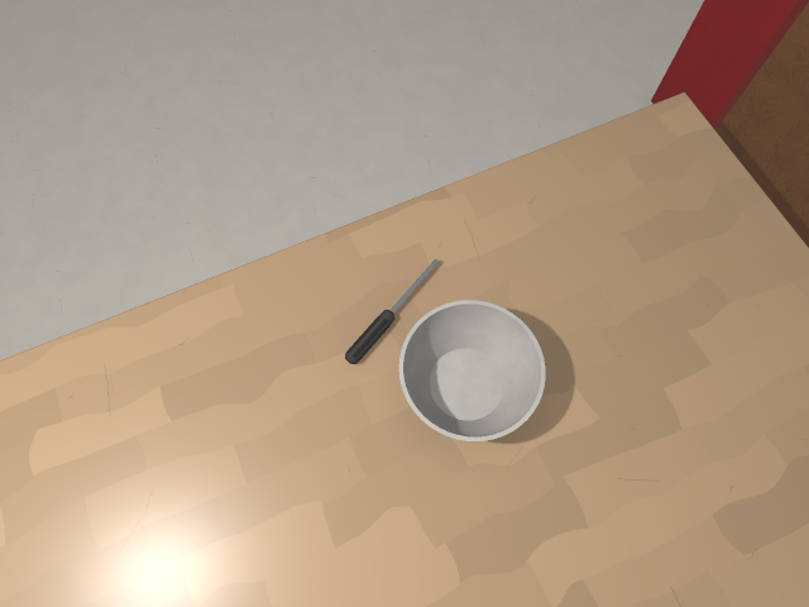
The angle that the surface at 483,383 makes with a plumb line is 90 deg.
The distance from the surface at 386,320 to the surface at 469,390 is 4 inches.
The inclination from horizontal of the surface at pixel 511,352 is 62 deg.
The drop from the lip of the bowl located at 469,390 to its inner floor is 2 inches.
